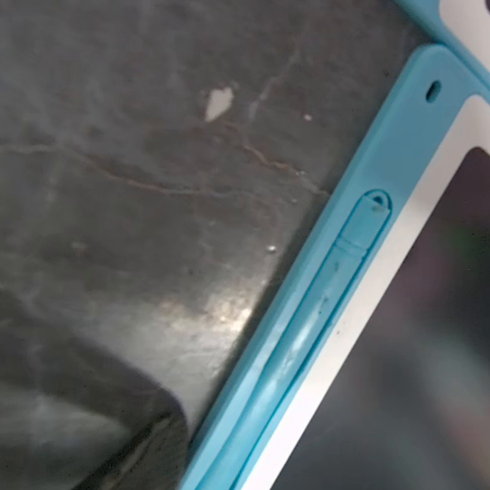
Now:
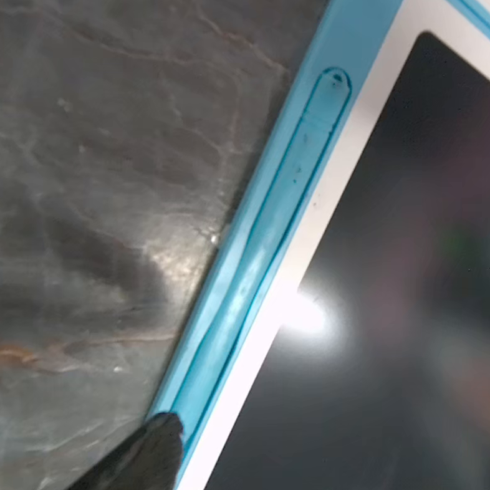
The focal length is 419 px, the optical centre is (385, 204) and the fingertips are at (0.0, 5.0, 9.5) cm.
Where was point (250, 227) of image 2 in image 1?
[266, 361]
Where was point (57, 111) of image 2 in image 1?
[69, 255]
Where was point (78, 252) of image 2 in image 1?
[75, 405]
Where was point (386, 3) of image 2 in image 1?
[438, 119]
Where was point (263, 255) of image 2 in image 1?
[276, 389]
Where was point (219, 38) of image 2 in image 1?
[263, 168]
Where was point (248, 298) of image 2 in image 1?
[255, 434]
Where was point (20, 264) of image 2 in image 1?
[5, 425]
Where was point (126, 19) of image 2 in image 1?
[162, 153]
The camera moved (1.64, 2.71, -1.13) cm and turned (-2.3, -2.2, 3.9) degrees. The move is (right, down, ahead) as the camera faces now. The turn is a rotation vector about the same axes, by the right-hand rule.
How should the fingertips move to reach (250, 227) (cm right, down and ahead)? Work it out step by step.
Same point in image 1: (266, 361)
Lens distortion: small
Corrected for the turn = (266, 361) rotated by (2.3, 2.2, -3.9) degrees = (295, 348)
Disparity in y = 348 − 227 = 121 px
Pixels from centre = 348 − 204 = 144 px
Depth = (focal length × move down − pixels from centre × move ahead) ÷ disparity = (419 × 2.71 − 144 × (-1.13)) ÷ 121 = (1135.49 − (-162.72)) ÷ 121 = 1298.21 ÷ 121 = 10.7 cm
Right of the camera = (x − centre x) × depth ÷ focal length = (250 − 385) × 10.7 ÷ 419 = -3.4 cm
Down from the camera = (y − centre y) × depth ÷ focal length = (227 − 204) × 10.7 ÷ 419 = 0.6 cm
From the fingertips = (right, down, depth) − fingertips = (-3.4, 0.6, 10.7) − (0.0, 5.0, 9.5) = (-3.4, -4.4, 1.2) cm
Between the fingers? no
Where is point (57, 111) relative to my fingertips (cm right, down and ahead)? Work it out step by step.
Same point in image 1: (69, 255)
Lens distortion: small
Corrected for the turn = (69, 255) rotated by (2.3, 2.2, -3.9) degrees = (98, 257)
Disparity in y = 257 − 111 = 146 px
Pixels from centre = 257 − 204 = 53 px
Depth = (focal length × move down − pixels from centre × move ahead) ÷ disparity = (419 × 2.71 − 53 × (-1.13)) ÷ 146 = (1135.49 − (-59.89)) ÷ 146 = 1195.38 ÷ 146 = 8.2 cm
Right of the camera = (x − centre x) × depth ÷ focal length = (57 − 385) × 8.2 ÷ 419 = -6.4 cm
Down from the camera = (y − centre y) × depth ÷ focal length = (111 − 204) × 8.2 ÷ 419 = -1.8 cm
From the fingertips = (right, down, depth) − fingertips = (-6.4, -1.8, 8.2) − (0.0, 5.0, 9.5) = (-6.4, -6.8, -1.3) cm
Between the fingers? no
